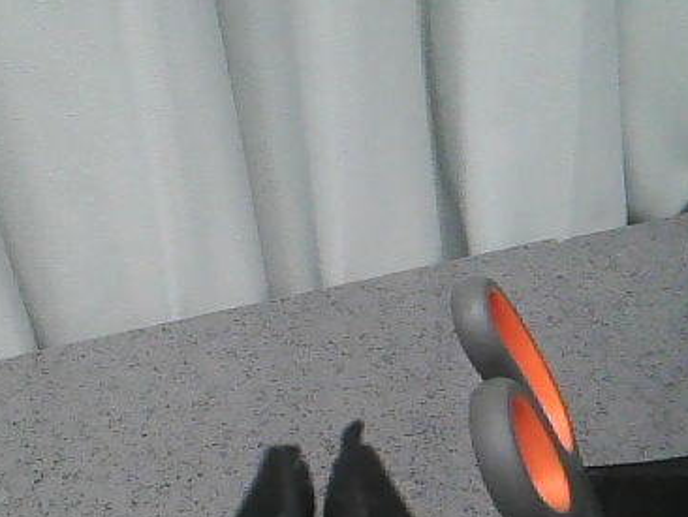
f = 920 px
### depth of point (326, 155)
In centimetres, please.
61.0cm

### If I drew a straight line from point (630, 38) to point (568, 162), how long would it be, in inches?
4.1in

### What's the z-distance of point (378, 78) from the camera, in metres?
0.601m

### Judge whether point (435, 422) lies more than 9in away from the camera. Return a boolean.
True

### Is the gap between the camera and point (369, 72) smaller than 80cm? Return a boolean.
True

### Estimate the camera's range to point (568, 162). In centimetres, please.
66.9cm

